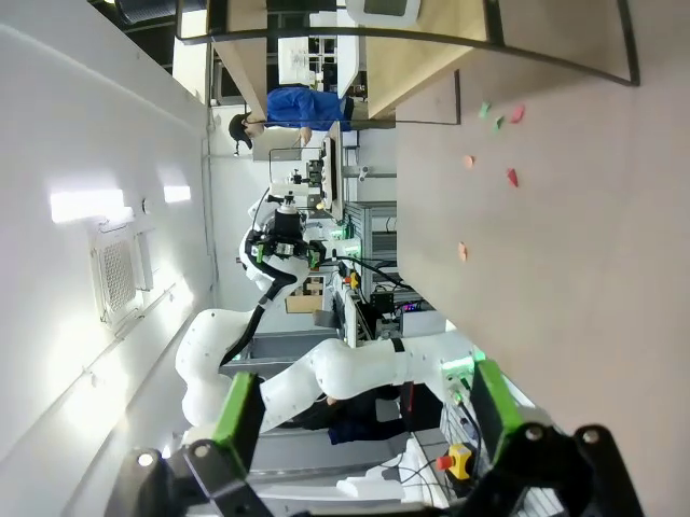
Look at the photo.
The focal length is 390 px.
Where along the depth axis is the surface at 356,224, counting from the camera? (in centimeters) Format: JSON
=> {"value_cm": 247.8}
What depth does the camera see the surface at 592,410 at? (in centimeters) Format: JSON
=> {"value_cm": 32.8}
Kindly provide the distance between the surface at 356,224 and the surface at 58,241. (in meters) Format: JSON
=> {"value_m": 1.921}
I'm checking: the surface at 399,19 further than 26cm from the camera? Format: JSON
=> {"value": true}
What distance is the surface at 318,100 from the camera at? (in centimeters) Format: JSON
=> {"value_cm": 220.8}
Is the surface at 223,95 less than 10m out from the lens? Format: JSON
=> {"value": true}
